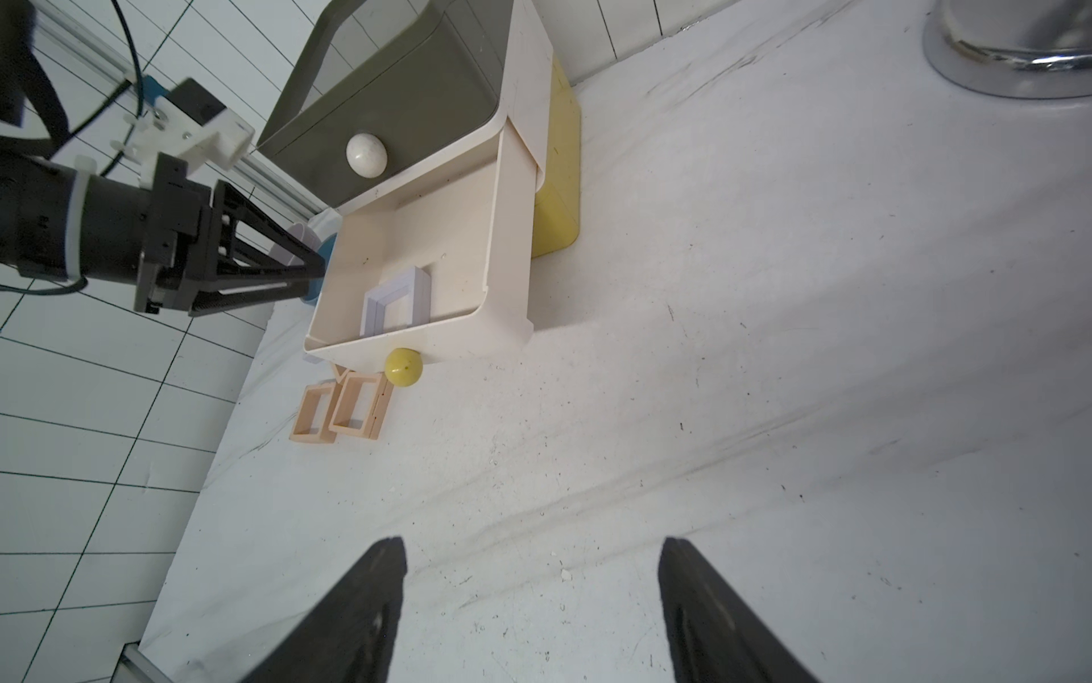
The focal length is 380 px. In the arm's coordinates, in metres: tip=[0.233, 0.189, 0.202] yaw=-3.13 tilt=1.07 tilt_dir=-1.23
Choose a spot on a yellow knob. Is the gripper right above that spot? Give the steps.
Yellow knob: at (404, 366)
Going straight down, the gripper lands at: (687, 571)
Error right in the image ≈ -0.162 m
Error up in the image ≈ 0.124 m
Image right, in the arm's axes = (cos(yaw), sin(yaw)) = (cos(-3.13), sin(-3.13)) = (-1.000, -0.012)
Image up, in the arm's axes = (-sin(yaw), cos(yaw)) = (0.012, -1.000)
Move = error right · image right + error up · image up = -0.162 · (-1.000, -0.012) + 0.124 · (0.012, -1.000) = (0.163, -0.122) m
New position = tip + move = (0.233, 0.189) + (0.163, -0.122) = (0.396, 0.067) m
Distance to move = √(0.163² + (-0.122)²) = 0.204 m
Lined up (within 0.02 m)? 0.204 ≥ 0.02, so no
